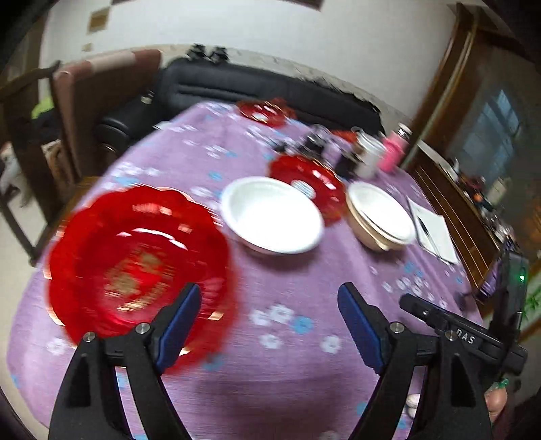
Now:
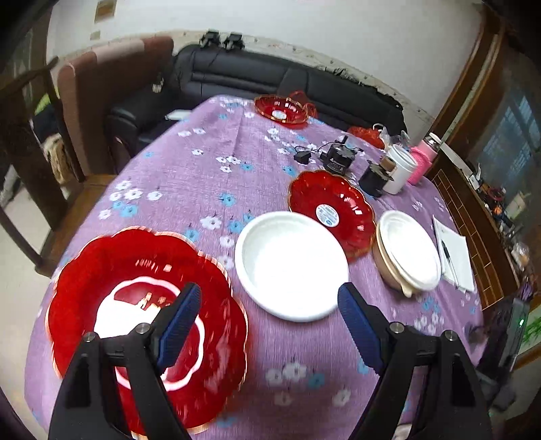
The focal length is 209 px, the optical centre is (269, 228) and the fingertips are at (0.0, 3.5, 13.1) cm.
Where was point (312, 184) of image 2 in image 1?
[288, 164]
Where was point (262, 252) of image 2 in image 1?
[247, 207]
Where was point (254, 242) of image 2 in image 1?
[239, 200]
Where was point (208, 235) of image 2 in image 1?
[199, 200]
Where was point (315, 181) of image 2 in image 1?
[291, 162]
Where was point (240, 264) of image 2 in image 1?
[226, 212]
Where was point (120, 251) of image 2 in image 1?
[125, 205]
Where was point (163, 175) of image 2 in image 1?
[159, 158]
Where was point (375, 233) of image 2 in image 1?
[346, 199]
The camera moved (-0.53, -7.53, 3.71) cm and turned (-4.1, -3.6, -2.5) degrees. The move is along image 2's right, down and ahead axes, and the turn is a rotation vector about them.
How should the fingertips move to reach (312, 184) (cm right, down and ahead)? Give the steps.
Match in image 1: (288, 164)
Lens distortion: small
Without the rotation = (288, 164) rotated by (4.1, 3.6, 2.5) degrees = (305, 148)
Disparity in y = 148 - 184 = -36 px
Pixels from centre = 148 - 228 = -80 px
Depth = (focal length × move down - pixels from centre × move ahead) / disparity = (209 × (-7.53) - (-80) × 3.71) / (-36) = (-1573.77 - (-296.8)) / (-36) = -1276.97 / (-36) = 35.5 cm
Right of the camera ≈ 7.4 cm
Down from the camera ≈ -7.7 cm
From the fingertips = (right, down, depth) - fingertips = (7.4, -7.7, 35.5) - (0.0, 3.5, 13.1) = (7.4, -11.2, 22.4) cm
Between the fingers? no
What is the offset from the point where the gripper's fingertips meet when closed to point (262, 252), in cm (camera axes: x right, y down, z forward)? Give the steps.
Match in image 1: (247, 207)
Lens distortion: small
Without the rotation = (247, 207) rotated by (4.1, 3.6, 2.5) degrees = (261, 191)
Disparity in y = 191 - 252 = -61 px
Pixels from centre = 191 - 228 = -37 px
Depth = (focal length × move down - pixels from centre × move ahead) / disparity = (209 × (-7.53) - (-37) × 3.71) / (-61) = (-1573.77 - (-137.27)) / (-61) = -1436.5 / (-61) = 23.5 cm
Right of the camera = (x - centre x) × depth / focal length = (262 - 269) × 23.5 / 209 = -0.8 cm
Down from the camera = (y - centre y) × depth / focal length = (252 - 228) × 23.5 / 209 = 2.7 cm
From the fingertips = (right, down, depth) - fingertips = (-0.8, 2.7, 23.5) - (0.0, 3.5, 13.1) = (-0.8, -0.8, 10.4) cm
Between the fingers? no
